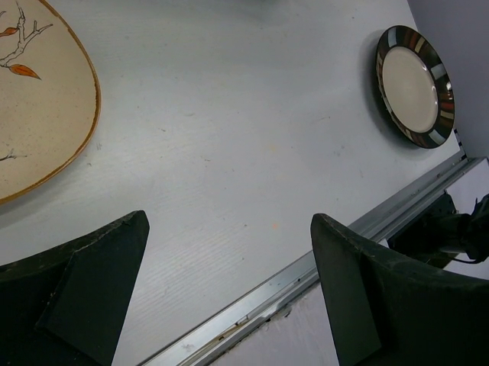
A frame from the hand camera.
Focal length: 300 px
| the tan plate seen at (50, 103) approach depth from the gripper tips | 0.140 m |
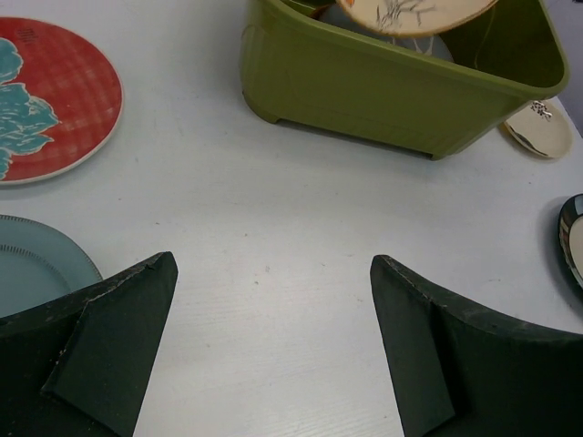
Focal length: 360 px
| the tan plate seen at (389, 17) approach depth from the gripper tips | 0.311 m |
